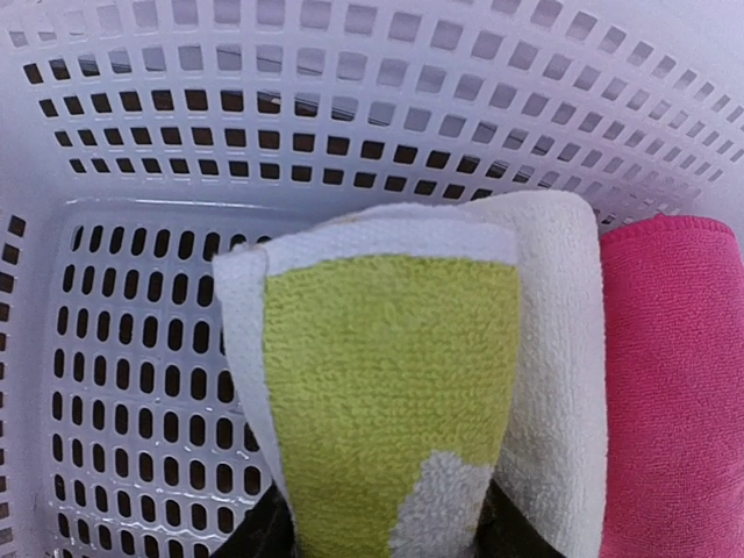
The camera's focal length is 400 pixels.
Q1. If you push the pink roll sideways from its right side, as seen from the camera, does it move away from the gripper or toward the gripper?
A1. toward the gripper

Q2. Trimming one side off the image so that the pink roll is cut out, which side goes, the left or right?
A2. right

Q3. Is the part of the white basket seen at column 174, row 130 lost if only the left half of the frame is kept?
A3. no

